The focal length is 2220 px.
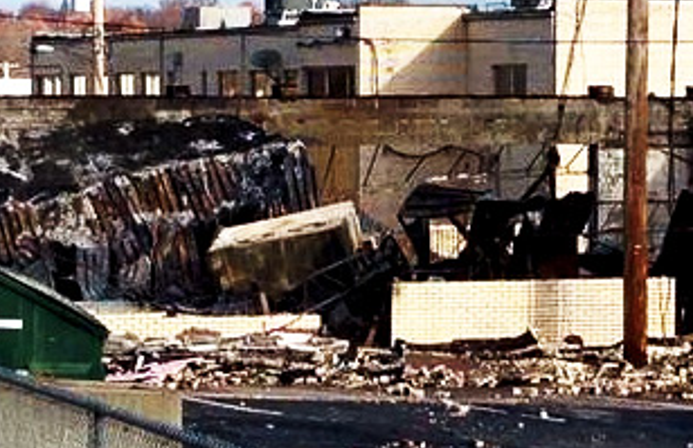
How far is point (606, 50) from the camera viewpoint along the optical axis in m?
71.3

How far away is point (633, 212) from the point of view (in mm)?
35403

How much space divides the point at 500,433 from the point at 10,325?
6100mm

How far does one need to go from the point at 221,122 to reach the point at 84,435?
117 feet

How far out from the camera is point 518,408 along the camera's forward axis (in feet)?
98.2

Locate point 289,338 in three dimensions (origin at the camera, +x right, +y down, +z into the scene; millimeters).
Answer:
(-950, 1902, 36937)

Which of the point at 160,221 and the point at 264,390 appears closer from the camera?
the point at 264,390

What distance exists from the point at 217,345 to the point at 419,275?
500 cm

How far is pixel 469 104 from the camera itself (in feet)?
171

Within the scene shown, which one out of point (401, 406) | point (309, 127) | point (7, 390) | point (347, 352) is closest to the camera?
point (7, 390)

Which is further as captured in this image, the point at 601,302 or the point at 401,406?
the point at 601,302

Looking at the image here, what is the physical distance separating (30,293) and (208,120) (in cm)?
2420

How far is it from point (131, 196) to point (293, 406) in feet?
50.7

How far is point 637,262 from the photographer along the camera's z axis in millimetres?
34941

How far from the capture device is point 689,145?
1986 inches

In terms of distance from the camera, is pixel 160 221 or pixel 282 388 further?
pixel 160 221

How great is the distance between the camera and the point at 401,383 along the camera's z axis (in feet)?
107

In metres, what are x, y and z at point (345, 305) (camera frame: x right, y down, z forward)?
(-0.02, 1.45, 39.93)

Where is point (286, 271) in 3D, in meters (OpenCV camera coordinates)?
(-1.11, 0.88, 41.37)

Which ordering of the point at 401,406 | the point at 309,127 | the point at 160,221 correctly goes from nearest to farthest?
the point at 401,406 → the point at 160,221 → the point at 309,127

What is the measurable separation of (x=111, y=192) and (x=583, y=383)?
14125mm

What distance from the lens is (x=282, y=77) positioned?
6578 cm

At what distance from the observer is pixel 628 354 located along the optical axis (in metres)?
35.0
